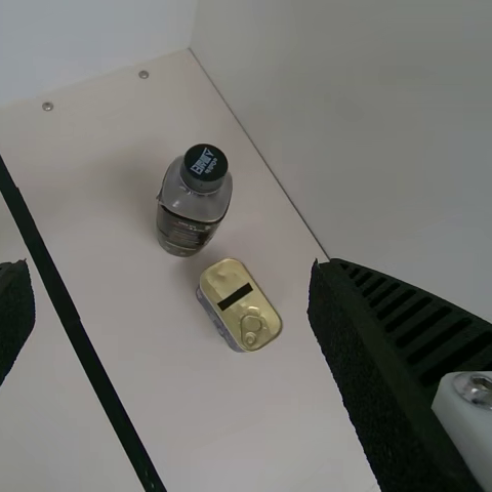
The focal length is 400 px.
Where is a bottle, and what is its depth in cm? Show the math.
Location: (194, 197)
Edges: (161, 189), (226, 211)
Size in pixels = √((226 - 161)² + (211 - 189)²) = 69 px
Real size ≈ 6.4 cm
Distance = focal length × real size / size in pixels = 400 × 6.4 / 69 = 37.1 cm
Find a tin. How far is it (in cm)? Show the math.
Location: (228, 292)
Edges: (209, 267), (264, 346)
Size in pixels = √((264 - 209)² + (346 - 267)²) = 96 px
Real size ≈ 10.0 cm
Distance = focal length × real size / size in pixels = 400 × 10.0 / 96 = 41.7 cm
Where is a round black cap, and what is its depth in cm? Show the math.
Location: (205, 161)
Edges: (196, 191), (211, 145)
Size in pixels = √((211 - 196)² + (191 - 145)²) = 48 px
Real size ≈ 4.2 cm
Distance = focal length × real size / size in pixels = 400 × 4.2 / 48 = 35.0 cm
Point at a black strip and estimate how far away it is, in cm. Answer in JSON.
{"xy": [52, 281], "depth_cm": 45.0}
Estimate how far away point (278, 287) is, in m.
0.491
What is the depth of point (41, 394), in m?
0.409
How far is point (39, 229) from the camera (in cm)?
46.7
